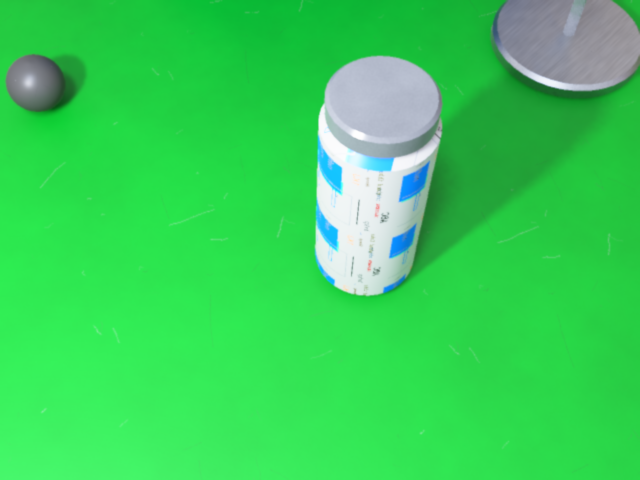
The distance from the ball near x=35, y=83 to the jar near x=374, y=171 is 280 millimeters.
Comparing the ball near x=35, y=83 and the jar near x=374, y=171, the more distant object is the ball.
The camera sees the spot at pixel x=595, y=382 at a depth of 472 millimeters.
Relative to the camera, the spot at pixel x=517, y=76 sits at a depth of 598 millimeters.
